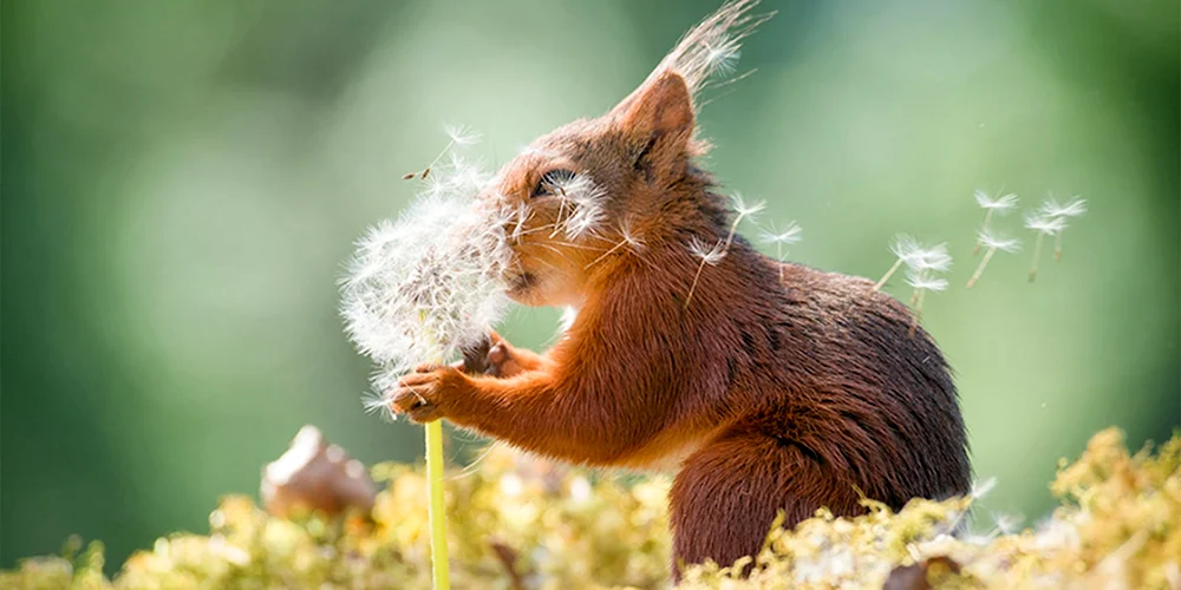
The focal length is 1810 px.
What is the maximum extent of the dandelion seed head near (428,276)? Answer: 6.5 cm
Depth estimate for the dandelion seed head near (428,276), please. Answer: 45.0 cm
